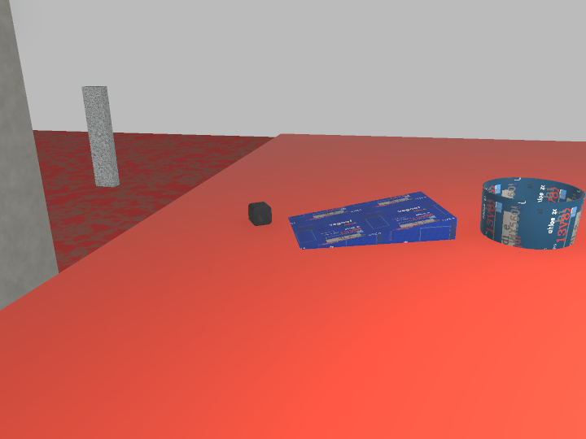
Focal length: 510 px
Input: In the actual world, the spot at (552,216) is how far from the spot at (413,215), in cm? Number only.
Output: 16.5
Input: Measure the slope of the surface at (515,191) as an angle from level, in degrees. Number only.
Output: 88
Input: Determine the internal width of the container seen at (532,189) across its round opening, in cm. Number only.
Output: 11.6
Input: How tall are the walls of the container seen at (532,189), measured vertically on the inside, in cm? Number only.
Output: 5.8
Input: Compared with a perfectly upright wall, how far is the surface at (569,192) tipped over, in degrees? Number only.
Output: 2
